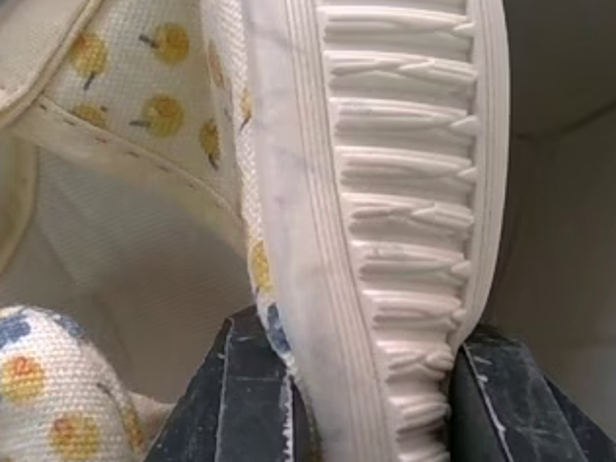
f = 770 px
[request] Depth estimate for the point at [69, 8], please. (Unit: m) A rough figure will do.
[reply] That's 0.10 meters.
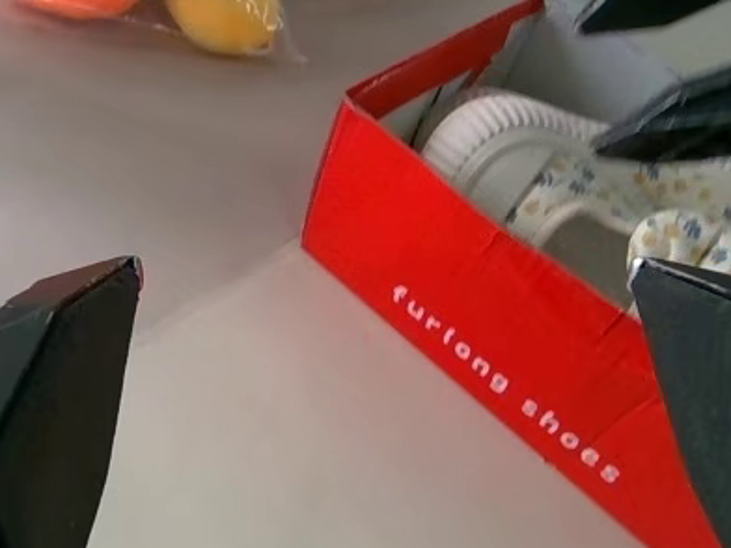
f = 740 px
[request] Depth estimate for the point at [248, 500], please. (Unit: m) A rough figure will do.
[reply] That's 0.23 meters.
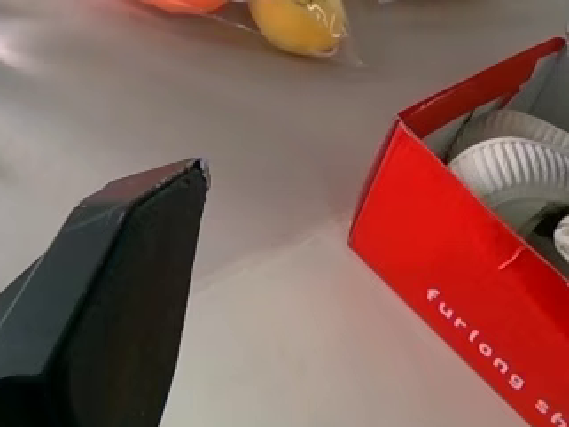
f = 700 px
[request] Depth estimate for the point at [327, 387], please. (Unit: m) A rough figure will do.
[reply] That's 0.27 meters.
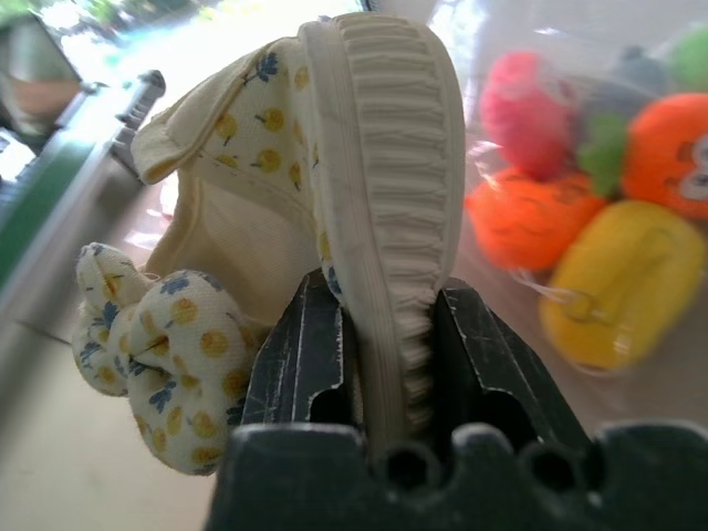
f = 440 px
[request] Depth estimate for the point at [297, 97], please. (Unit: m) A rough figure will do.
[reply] That's 0.09 meters.
